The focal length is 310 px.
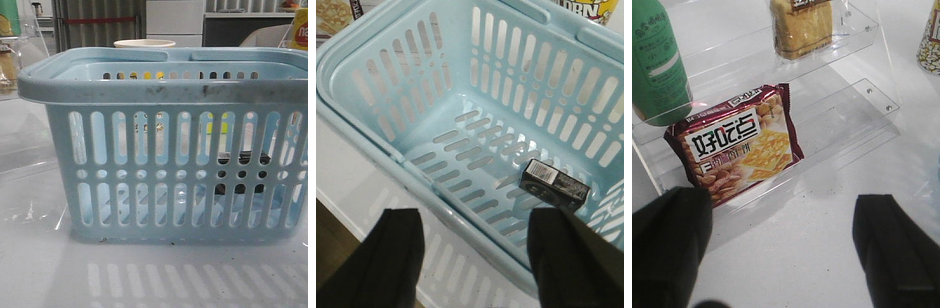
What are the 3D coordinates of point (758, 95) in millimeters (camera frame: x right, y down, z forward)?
(-31, -66, 352)

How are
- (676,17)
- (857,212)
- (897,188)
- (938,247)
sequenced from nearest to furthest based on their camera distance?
(938,247)
(857,212)
(897,188)
(676,17)

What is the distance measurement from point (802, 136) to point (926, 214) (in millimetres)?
198

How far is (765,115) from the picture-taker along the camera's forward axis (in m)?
0.354

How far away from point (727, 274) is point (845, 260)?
13.6 centimetres

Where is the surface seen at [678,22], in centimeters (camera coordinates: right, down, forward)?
(-22.4, -27.2, 64.5)

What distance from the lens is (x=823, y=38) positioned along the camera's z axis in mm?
406

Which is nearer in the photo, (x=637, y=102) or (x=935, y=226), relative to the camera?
(x=637, y=102)

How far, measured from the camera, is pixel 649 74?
0.966 feet

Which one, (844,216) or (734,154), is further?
(844,216)

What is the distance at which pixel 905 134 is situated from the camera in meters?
0.482

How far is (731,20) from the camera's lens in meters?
0.654

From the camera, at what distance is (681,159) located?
33.7 cm

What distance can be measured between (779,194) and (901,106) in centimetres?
25.5

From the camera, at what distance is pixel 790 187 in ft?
1.401

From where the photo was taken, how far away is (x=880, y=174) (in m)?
0.440

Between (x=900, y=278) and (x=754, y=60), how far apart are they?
54.7 cm

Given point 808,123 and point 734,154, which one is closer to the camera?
point 734,154

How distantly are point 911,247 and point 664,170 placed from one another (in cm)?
41.1

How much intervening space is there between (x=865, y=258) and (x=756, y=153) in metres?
0.284

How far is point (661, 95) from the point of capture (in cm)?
31.9

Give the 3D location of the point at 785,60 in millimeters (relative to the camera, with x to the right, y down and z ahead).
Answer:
(0, -120, 399)

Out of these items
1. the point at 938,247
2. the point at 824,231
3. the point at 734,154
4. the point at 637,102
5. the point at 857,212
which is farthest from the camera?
the point at 824,231
